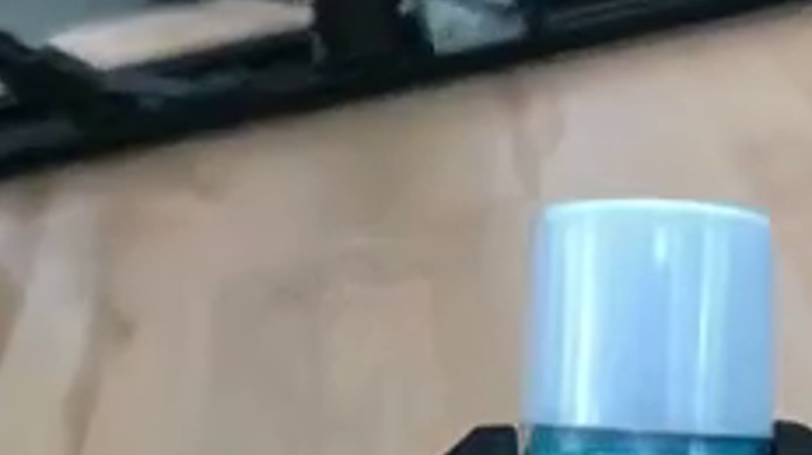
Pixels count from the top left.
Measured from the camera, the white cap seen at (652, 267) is 9.6 centimeters away.
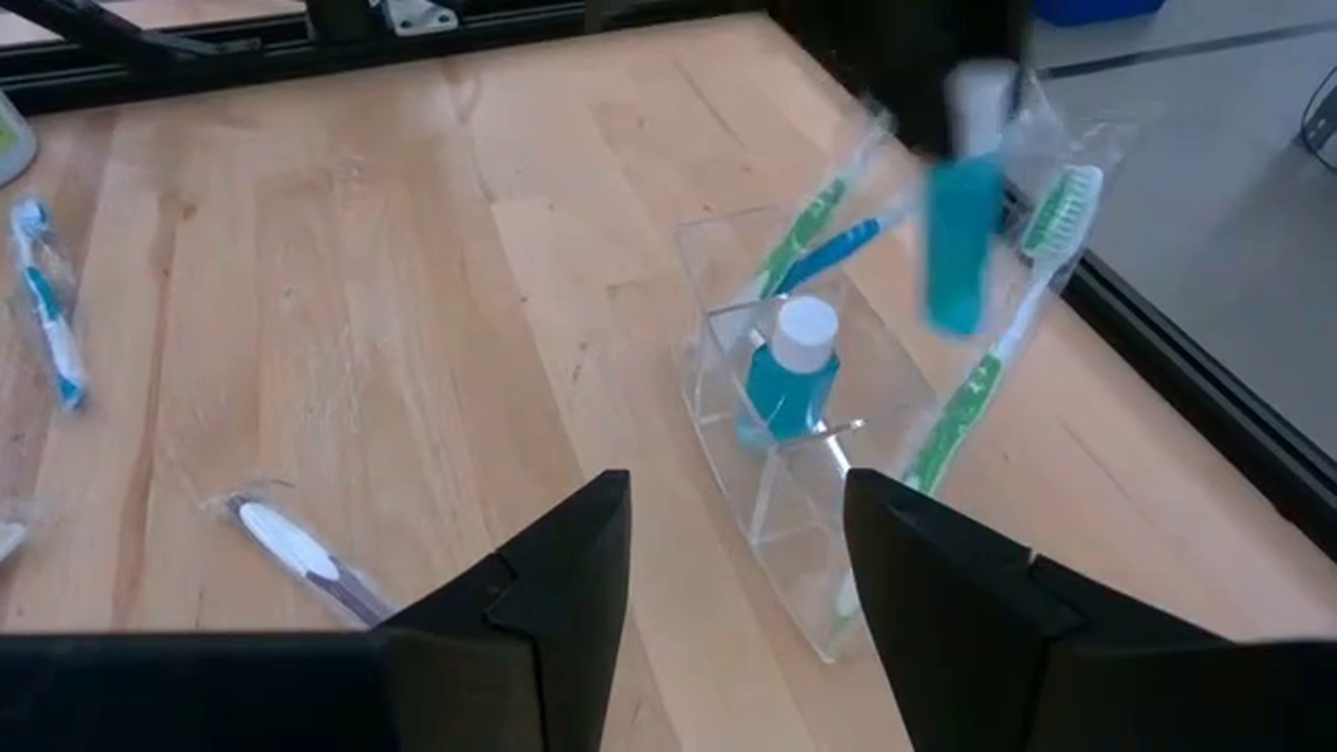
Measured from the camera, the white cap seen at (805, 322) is 26.6 centimeters away.
